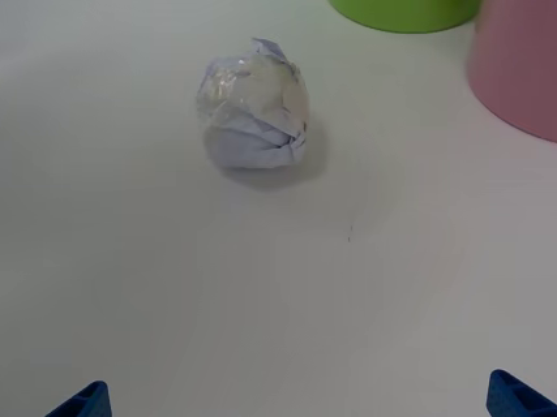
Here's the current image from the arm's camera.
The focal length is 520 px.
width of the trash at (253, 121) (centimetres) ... 6.9
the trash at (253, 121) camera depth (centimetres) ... 30.0
